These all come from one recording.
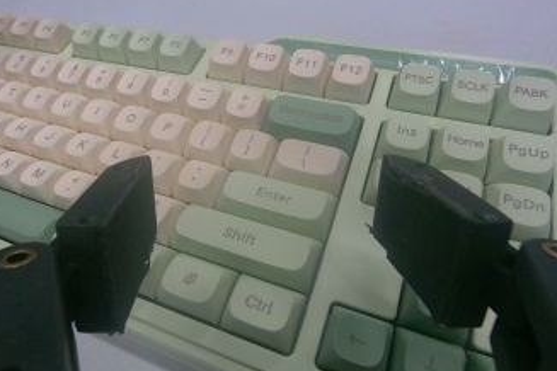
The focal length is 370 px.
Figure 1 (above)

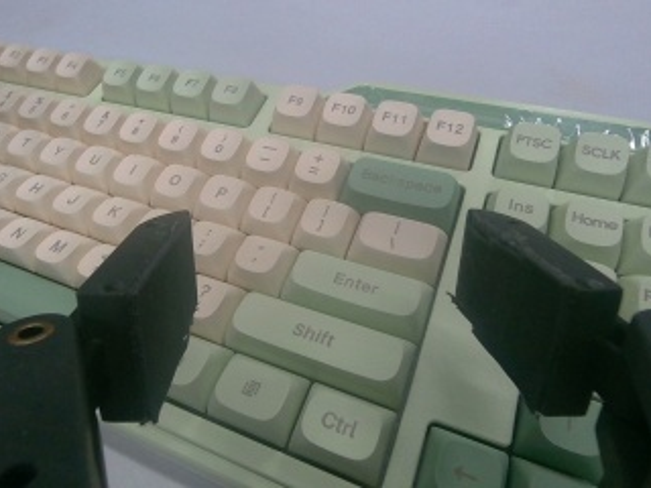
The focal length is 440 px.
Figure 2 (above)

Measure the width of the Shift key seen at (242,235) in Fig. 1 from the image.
1.6 cm
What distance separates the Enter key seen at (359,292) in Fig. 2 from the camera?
12.4 cm
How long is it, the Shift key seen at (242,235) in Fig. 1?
4.9 cm
